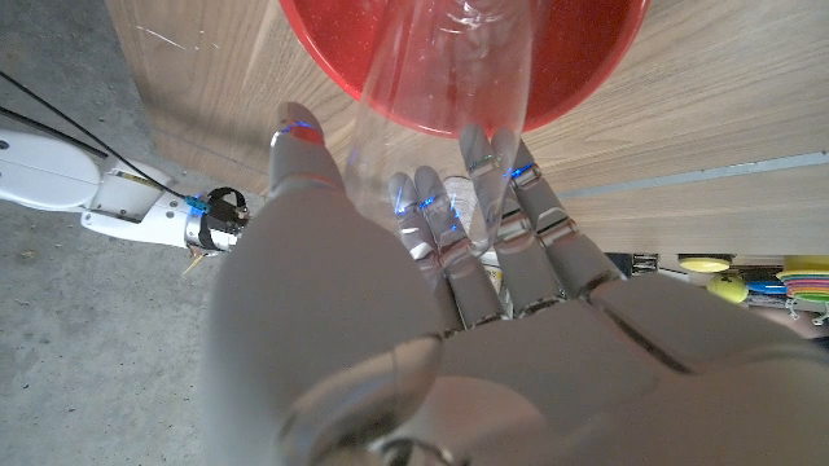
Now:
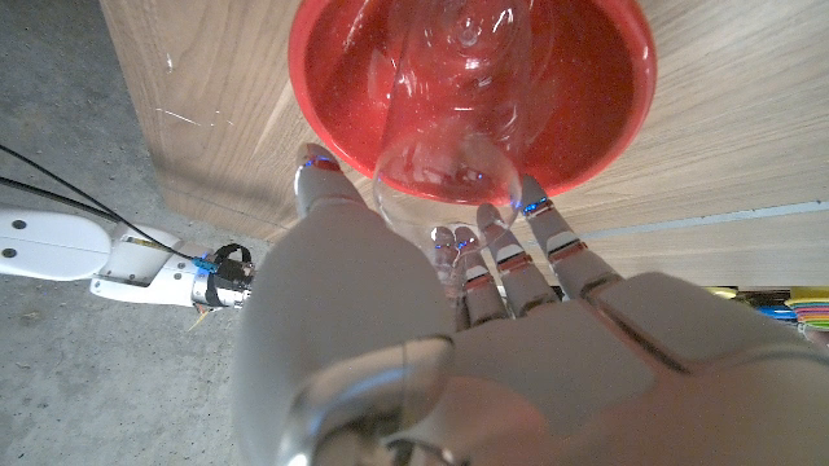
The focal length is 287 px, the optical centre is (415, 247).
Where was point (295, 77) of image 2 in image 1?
out of view
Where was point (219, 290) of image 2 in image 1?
[213, 232]
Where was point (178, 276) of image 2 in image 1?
[170, 214]
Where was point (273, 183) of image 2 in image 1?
[265, 125]
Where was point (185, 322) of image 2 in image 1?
[182, 272]
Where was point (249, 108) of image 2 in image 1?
[234, 26]
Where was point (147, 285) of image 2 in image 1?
[138, 221]
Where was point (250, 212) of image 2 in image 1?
[244, 161]
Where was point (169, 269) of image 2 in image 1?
[161, 207]
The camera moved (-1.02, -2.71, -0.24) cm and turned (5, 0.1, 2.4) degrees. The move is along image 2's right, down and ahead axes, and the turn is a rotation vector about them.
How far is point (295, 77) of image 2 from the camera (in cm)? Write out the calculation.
Same point in image 1: out of view, so can't triangulate
Depth ≈ 13.2 cm
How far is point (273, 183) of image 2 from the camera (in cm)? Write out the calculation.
Same point in image 1: (265, 125)
Lens distortion: small, but non-square pixels can throw off triangulation
Depth ≈ 39.8 cm
